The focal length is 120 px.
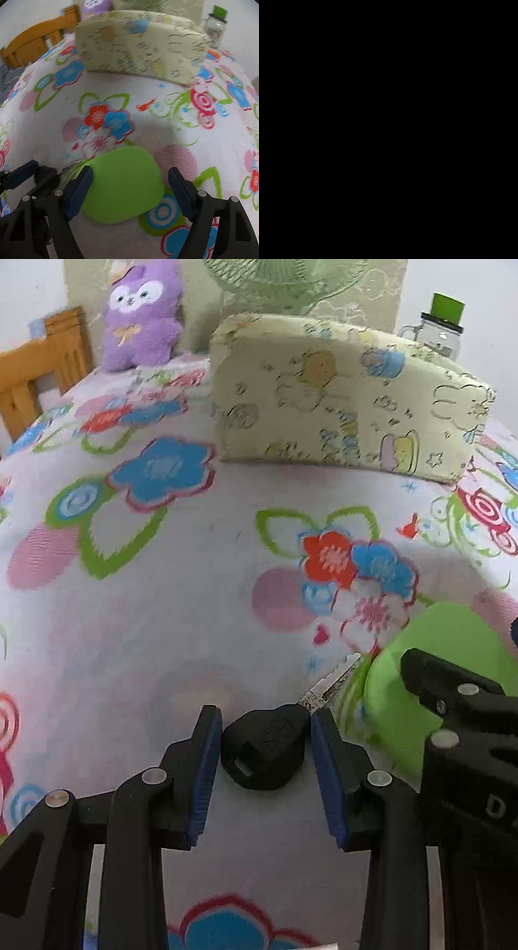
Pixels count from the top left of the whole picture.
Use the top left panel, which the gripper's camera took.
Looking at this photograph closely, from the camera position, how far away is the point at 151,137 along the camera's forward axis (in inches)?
5.65

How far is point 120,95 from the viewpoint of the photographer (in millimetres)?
175

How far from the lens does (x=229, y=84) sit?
0.657 ft

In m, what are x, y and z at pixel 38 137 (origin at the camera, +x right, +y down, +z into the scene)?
(-0.138, 0.010, 0.148)

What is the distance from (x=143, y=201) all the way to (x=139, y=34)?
0.634ft

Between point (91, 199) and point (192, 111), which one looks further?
point (192, 111)

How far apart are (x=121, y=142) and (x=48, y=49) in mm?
884

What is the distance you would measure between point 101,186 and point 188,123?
0.132m

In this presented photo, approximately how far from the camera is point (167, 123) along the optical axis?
0.152 metres

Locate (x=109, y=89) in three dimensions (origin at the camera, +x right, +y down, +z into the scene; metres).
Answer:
(-0.031, -0.062, 0.182)

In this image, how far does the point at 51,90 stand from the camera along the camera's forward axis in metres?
0.192

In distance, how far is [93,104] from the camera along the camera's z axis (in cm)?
16.9

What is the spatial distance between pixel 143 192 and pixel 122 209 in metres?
0.028

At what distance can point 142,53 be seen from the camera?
0.489 feet

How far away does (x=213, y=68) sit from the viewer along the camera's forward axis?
22.5cm

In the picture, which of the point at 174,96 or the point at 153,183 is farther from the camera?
the point at 174,96

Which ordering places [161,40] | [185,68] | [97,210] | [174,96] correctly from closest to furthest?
[97,210], [161,40], [185,68], [174,96]
